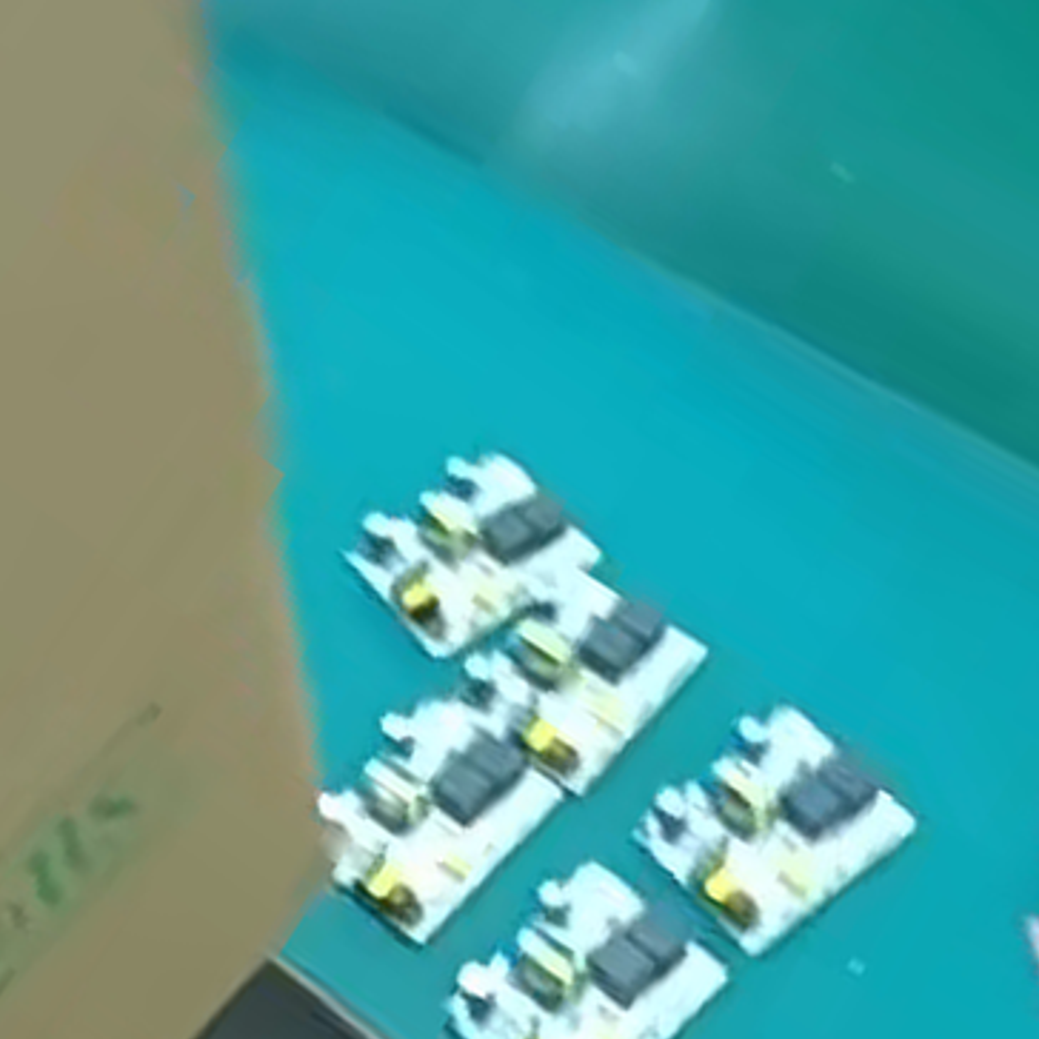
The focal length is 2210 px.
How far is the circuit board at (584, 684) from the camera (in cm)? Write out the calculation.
Endpoints: (661, 613), (526, 756)
Physical size: about 7.5 cm
Apparent size = sqrt((661 - 526)^2 + (756 - 613)^2) = 197 px
Distance = focal length * physical size / apparent size = 2210 * 7.5 / 197 = 84.1 cm
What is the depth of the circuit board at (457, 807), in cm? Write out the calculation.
Endpoints: (505, 729), (345, 895)
Physical size: about 8.4 cm
Apparent size = sqrt((505 - 345)^2 + (895 - 729)^2) = 231 px
Distance = focal length * physical size / apparent size = 2210 * 8.4 / 231 = 80.4 cm
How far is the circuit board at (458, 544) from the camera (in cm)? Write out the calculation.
Endpoints: (383, 605), (549, 493)
Physical size: about 8.0 cm
Apparent size = sqrt((549 - 383)^2 + (605 - 493)^2) = 200 px
Distance = focal length * physical size / apparent size = 2210 * 8.0 / 200 = 88.4 cm
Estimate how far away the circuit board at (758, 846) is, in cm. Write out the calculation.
Endpoints: (848, 751), (695, 904)
Physical size: about 7.7 cm
Apparent size = sqrt((848 - 695)^2 + (904 - 751)^2) = 216 px
Distance = focal length * physical size / apparent size = 2210 * 7.7 / 216 = 78.8 cm
